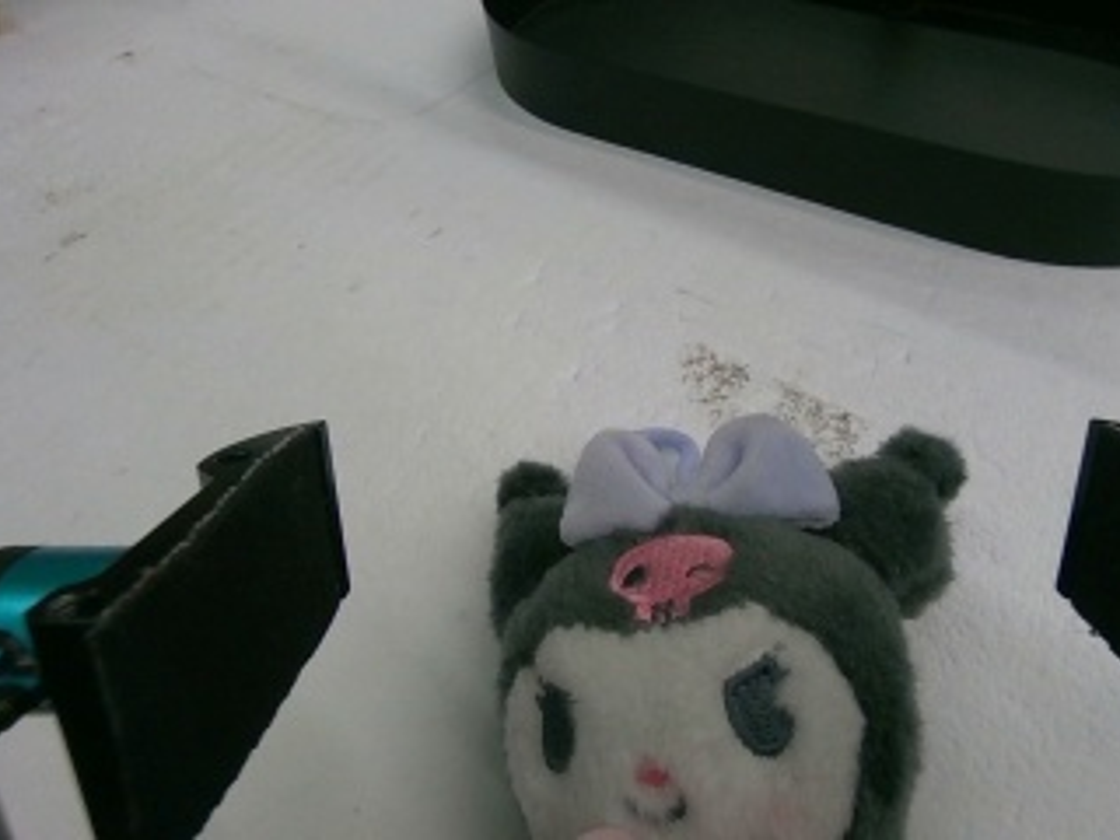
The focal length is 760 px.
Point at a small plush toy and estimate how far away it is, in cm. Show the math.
Pixel: (715, 575)
Edges: (498, 628), (901, 628)
Apparent size = 901 - 498 = 403 px
Actual size: about 6.1 cm
Distance = focal length * actual size / apparent size = 760 * 6.1 / 403 = 11.5 cm
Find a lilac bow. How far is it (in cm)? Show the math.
Pixel: (642, 474)
Edges: (572, 487), (823, 469)
Apparent size = sqrt((823 - 572)^2 + (487 - 469)^2) = 252 px
Actual size: about 4.3 cm
Distance = focal length * actual size / apparent size = 760 * 4.3 / 252 = 13.0 cm
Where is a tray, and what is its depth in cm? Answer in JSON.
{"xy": [1079, 131], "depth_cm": 26.0}
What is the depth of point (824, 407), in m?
0.19
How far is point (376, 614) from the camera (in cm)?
16.4
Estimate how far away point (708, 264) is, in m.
0.23
